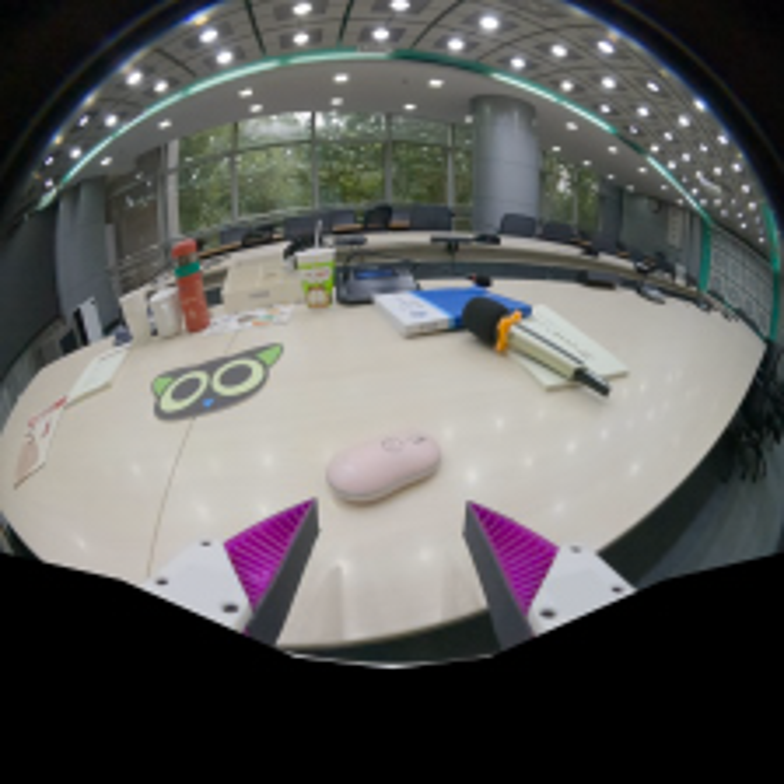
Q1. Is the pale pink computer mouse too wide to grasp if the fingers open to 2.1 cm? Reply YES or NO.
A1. YES.

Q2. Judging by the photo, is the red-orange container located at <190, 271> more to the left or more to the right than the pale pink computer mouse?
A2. Left.

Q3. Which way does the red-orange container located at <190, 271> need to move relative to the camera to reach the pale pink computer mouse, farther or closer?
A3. Closer.

